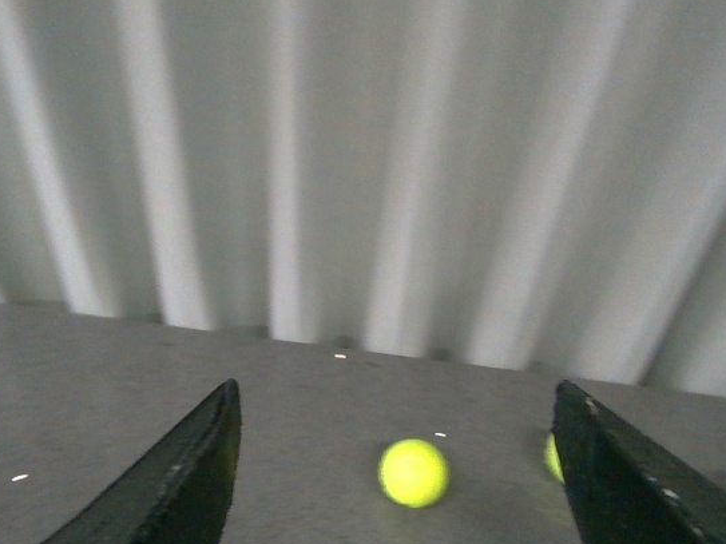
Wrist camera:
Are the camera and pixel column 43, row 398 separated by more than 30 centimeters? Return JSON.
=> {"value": true}
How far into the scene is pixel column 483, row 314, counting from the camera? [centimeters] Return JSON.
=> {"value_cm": 70.0}
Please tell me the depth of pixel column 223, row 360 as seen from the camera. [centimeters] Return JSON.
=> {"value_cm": 71.7}
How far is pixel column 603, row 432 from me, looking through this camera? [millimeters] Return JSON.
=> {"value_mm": 84}
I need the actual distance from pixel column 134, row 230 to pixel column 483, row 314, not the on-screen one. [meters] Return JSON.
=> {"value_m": 0.474}
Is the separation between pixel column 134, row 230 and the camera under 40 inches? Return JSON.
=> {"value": true}
